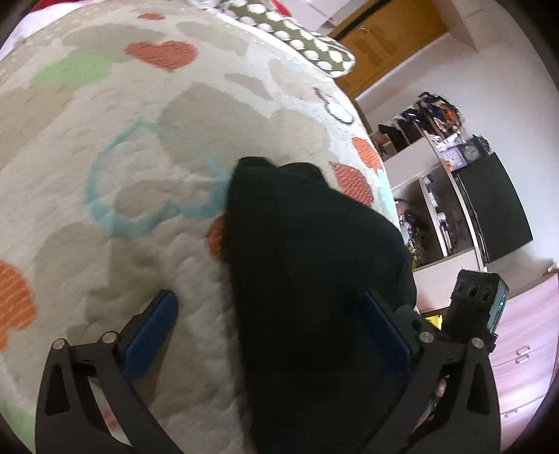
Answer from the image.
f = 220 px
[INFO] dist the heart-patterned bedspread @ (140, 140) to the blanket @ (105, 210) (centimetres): 5.6
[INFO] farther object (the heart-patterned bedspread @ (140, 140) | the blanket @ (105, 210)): heart-patterned bedspread
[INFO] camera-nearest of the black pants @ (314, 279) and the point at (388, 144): black pants @ (314, 279)
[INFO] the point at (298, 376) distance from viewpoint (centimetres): 9.7
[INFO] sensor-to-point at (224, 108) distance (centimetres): 18.0
